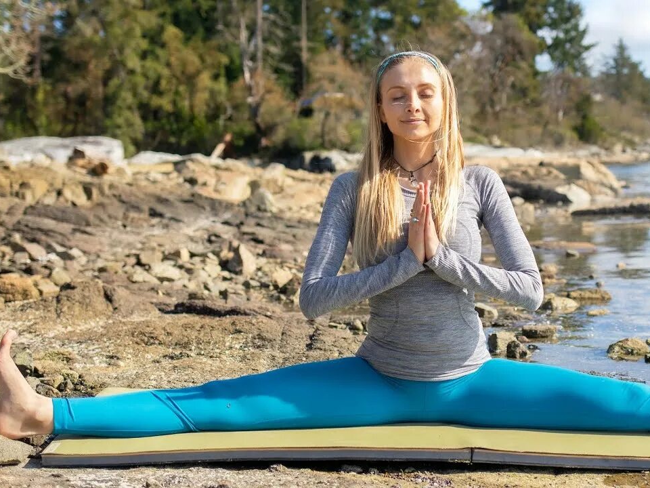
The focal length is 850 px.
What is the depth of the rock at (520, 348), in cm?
532.4
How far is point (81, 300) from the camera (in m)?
5.848
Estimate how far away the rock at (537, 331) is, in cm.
593.4
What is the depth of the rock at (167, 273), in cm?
786.3
